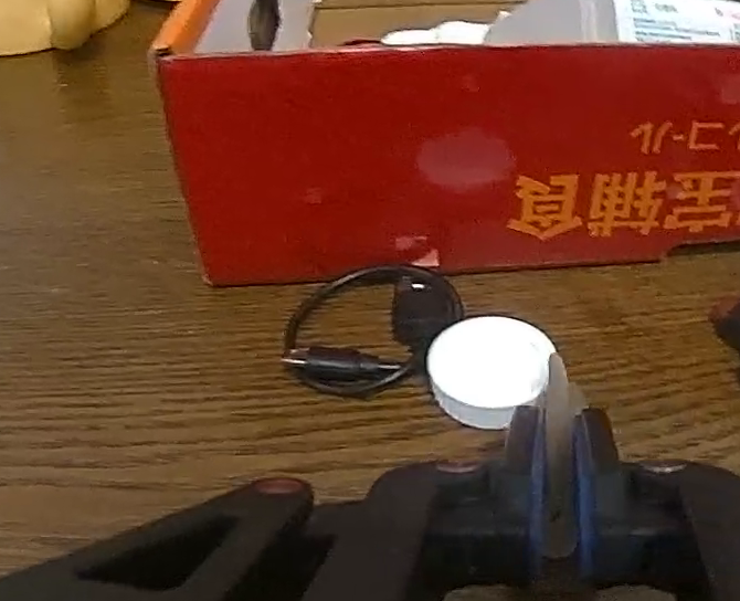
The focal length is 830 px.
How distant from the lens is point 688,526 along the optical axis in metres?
0.085

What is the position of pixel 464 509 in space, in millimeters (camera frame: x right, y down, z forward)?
(11, 25, 98)

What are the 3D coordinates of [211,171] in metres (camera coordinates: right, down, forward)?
(-0.041, -0.032, 0.206)

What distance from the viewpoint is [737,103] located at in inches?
7.37

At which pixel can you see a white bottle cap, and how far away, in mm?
(487, 371), 187 mm

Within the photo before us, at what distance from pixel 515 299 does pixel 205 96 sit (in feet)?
0.316

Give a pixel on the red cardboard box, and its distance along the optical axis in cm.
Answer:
(656, 161), 20.0 cm

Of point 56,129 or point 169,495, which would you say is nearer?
point 169,495

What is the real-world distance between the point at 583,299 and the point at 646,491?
122 mm

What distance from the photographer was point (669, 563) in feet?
0.297

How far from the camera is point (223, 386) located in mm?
205

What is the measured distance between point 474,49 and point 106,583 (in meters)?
0.141

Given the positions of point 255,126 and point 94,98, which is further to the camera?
point 94,98

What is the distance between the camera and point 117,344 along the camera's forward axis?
8.67 inches

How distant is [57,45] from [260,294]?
0.215 m

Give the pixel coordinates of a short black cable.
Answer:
[369,338]

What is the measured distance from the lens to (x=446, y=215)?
21.4 centimetres

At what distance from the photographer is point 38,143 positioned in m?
0.315

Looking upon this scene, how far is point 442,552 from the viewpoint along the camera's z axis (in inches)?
3.64
